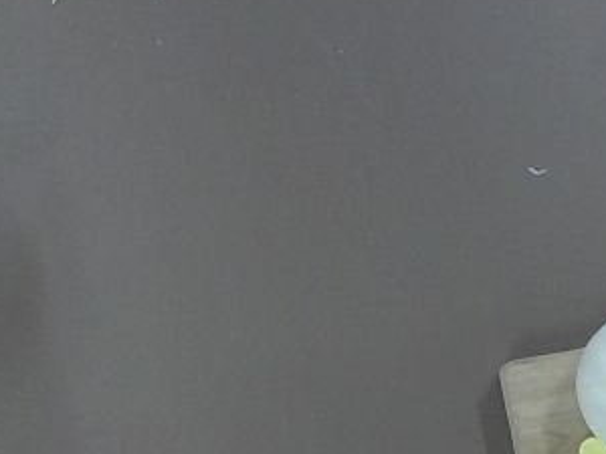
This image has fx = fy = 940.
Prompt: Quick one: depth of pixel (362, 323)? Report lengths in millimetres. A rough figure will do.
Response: It's 397 millimetres away.

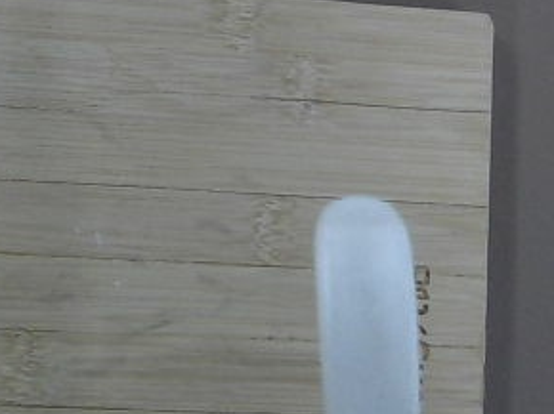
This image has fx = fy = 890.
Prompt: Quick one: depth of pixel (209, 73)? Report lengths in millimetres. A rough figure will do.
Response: It's 282 millimetres away.

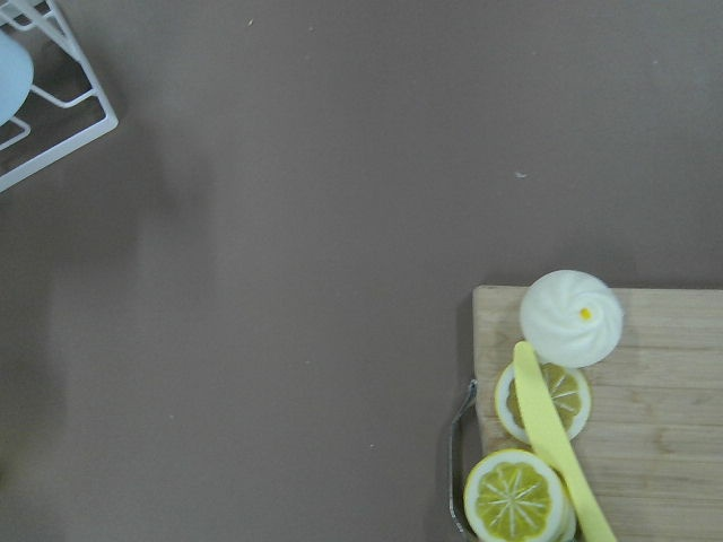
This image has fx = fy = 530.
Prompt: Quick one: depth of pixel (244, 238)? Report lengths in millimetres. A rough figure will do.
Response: It's 373 millimetres away.

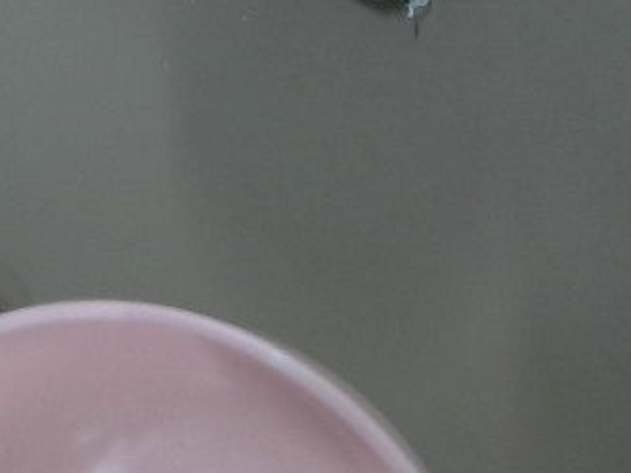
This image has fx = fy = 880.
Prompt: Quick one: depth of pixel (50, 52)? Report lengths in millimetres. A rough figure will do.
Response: It's 428 millimetres away.

